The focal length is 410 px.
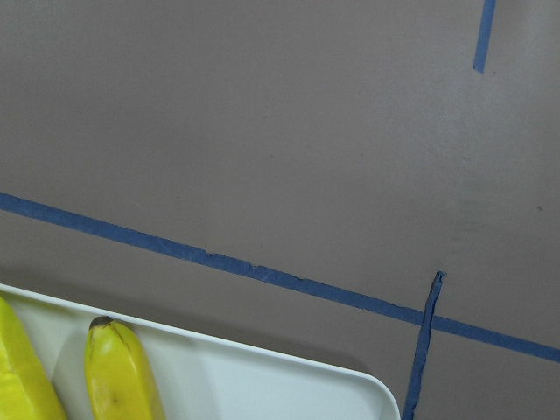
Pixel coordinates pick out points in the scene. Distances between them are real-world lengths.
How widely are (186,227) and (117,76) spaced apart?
11.2 centimetres

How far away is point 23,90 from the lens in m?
0.260

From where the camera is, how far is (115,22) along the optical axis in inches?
10.88

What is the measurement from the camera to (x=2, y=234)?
9.73 inches

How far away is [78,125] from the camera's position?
26.4cm

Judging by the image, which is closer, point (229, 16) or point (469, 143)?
point (229, 16)

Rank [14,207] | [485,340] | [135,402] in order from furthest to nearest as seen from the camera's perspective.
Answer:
[485,340] → [14,207] → [135,402]

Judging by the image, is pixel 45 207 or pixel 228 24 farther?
pixel 228 24

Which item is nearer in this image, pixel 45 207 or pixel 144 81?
pixel 45 207

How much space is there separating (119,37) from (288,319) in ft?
0.733

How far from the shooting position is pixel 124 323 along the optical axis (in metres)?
0.249

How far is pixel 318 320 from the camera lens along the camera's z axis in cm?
27.9

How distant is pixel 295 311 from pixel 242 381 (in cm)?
5.6

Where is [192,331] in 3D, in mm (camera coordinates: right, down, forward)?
(-56, 77, 262)

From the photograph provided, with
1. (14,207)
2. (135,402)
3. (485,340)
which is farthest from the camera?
(485,340)

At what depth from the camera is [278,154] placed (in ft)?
0.945

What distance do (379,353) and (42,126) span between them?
271mm

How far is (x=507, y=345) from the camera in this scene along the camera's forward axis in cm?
30.6

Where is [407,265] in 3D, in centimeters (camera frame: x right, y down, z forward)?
(9.3, 3.9, 29.7)

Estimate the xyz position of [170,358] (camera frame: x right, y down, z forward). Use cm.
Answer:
(-6.9, 9.1, 25.4)

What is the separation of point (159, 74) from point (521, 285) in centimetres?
31.0

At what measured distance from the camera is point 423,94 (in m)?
0.317

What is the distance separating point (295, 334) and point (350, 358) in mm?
43
